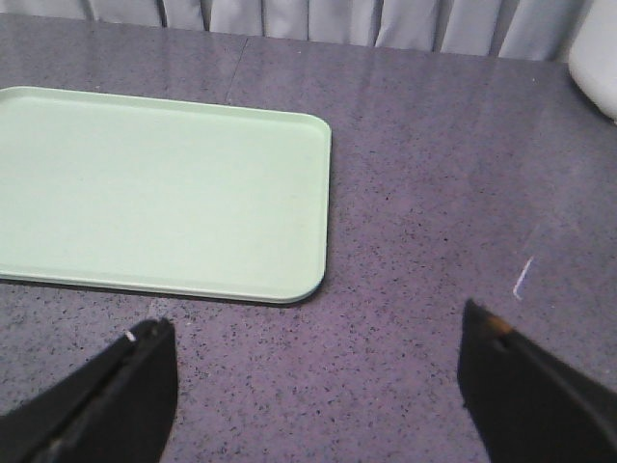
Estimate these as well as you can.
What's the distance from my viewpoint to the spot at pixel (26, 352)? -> ~0.316 metres
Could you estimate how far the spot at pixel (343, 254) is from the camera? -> ~0.397 metres
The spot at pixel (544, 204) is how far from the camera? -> ~0.461 metres
